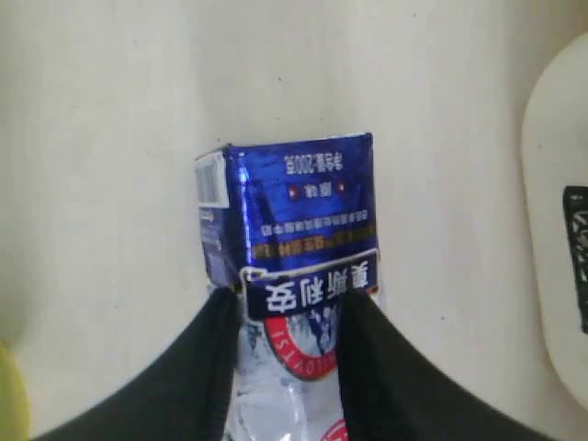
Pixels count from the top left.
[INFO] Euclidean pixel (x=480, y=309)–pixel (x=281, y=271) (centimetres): 10.7
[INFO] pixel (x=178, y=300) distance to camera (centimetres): 15.8
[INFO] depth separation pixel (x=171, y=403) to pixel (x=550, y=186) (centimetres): 8.2
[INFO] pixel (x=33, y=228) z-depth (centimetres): 15.1
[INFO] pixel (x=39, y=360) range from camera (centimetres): 15.1
